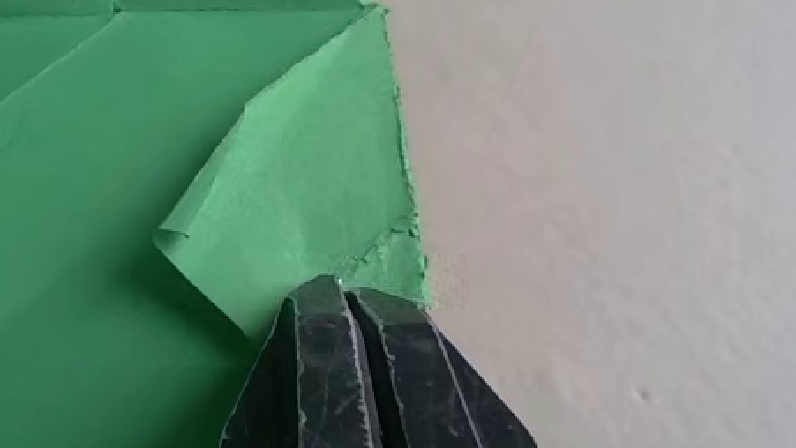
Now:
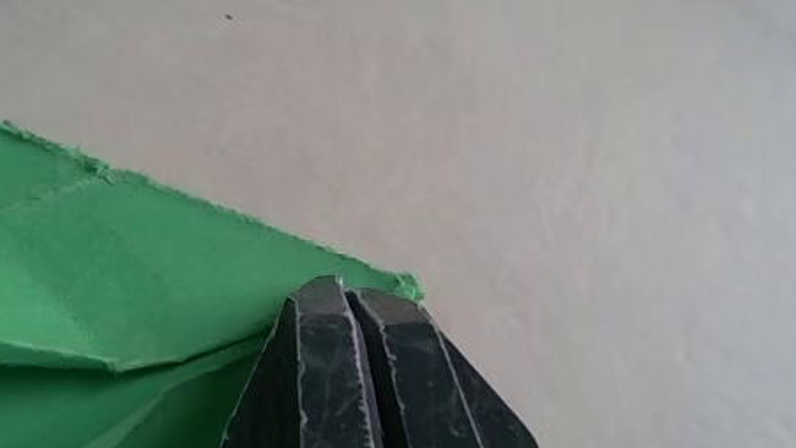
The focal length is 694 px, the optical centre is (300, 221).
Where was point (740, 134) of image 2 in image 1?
out of view
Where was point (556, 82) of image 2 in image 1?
out of view
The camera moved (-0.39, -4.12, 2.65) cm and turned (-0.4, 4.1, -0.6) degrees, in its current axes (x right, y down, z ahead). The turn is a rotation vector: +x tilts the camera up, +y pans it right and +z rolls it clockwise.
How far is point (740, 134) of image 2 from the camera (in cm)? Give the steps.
Same point in image 1: out of view, so can't triangulate
Estimated depth ≈ 12.7 cm
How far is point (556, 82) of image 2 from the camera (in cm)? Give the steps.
Same point in image 1: out of view, so can't triangulate
Estimated depth ≈ 13.1 cm
